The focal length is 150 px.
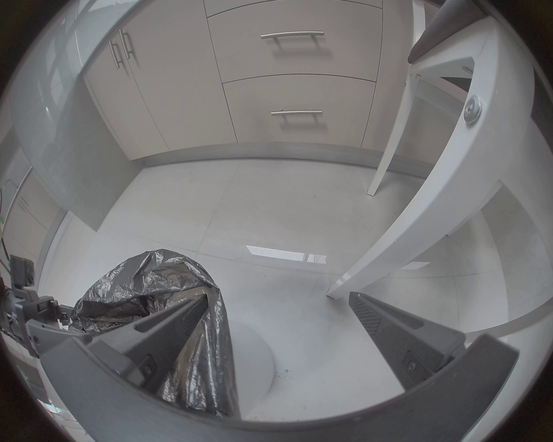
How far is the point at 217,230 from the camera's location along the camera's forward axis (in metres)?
0.440

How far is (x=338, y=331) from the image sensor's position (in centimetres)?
26.6

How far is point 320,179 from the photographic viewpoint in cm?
52.9

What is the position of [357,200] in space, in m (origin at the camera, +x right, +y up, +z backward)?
(0.268, 0.071, -0.460)

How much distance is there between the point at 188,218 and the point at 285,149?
457 millimetres

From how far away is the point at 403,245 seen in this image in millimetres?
91

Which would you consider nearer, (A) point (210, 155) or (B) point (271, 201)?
(B) point (271, 201)

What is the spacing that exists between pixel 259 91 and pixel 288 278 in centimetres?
53.3

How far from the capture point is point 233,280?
1.153ft

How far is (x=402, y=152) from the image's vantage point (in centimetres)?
40.8

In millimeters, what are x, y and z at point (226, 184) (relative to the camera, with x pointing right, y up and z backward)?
(-200, 148, -560)

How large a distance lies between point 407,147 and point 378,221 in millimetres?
296

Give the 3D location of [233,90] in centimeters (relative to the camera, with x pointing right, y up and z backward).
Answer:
(-13.7, 40.8, -35.8)

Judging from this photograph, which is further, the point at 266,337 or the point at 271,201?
the point at 271,201

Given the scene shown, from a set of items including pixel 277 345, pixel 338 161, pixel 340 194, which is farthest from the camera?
pixel 338 161

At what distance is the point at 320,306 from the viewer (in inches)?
11.92

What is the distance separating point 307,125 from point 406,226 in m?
0.469

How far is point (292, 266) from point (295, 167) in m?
0.397

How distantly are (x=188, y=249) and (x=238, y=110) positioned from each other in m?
0.475

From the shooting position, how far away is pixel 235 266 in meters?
0.372

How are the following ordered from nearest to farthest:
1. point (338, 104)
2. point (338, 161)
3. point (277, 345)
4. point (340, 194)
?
point (277, 345) < point (338, 104) < point (340, 194) < point (338, 161)

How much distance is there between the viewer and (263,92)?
35.9cm

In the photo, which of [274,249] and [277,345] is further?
[274,249]
